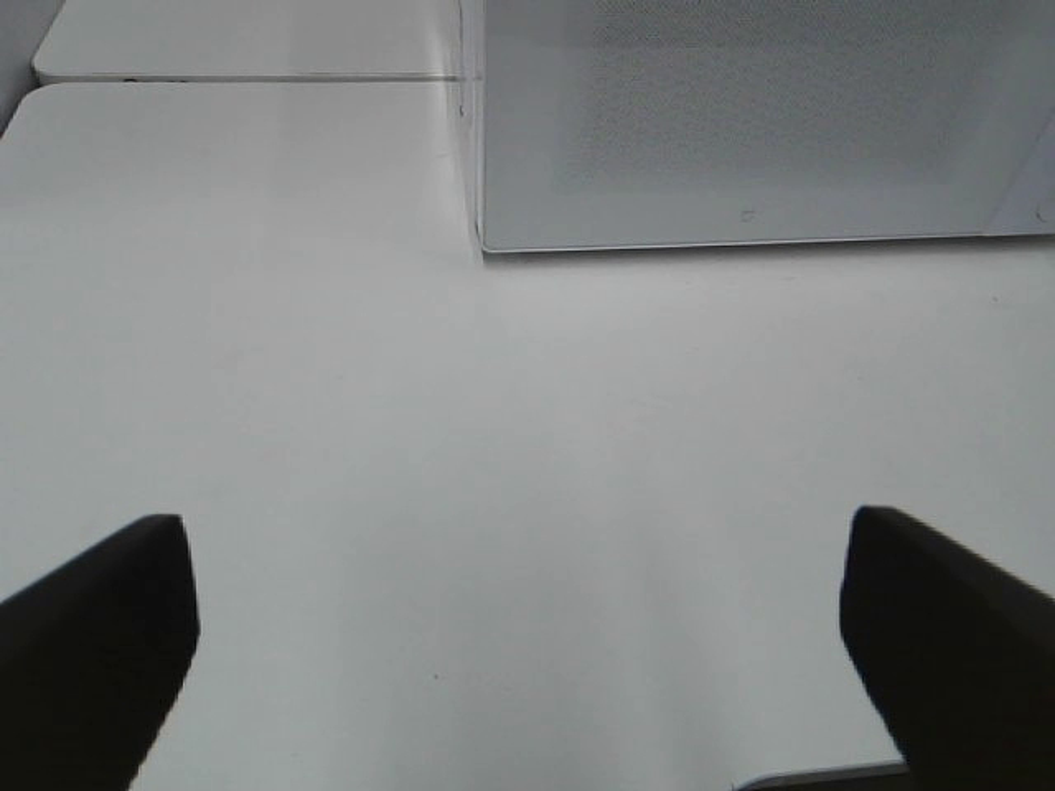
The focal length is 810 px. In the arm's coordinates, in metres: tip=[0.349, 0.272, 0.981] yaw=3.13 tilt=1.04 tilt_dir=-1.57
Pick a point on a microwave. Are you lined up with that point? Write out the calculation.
Microwave: pixel (628, 122)
Going straight down, the gripper lands: below the picture
Error right in the picture ~ 0.061 m
Error up in the picture ~ 0.344 m
Picture right, in the arm's axes = (cos(yaw), sin(yaw)) = (cos(3.13), sin(3.13)) = (-1.000, 0.012)
Picture up, in the arm's axes = (-sin(yaw), cos(yaw)) = (-0.012, -1.000)
Move = error right * picture right + error up * picture up = 0.061 * (-1.000, 0.012) + 0.344 * (-0.012, -1.000) = (-0.065, -0.343) m
Goal = tip + move = (0.349, 0.272) + (-0.065, -0.343) = (0.284, -0.071) m
Length of the move = sqrt((-0.065)**2 + (-0.343)**2) = 0.349 m
Lined up (within 0.02 m)? 0.349 >= 0.02, so no
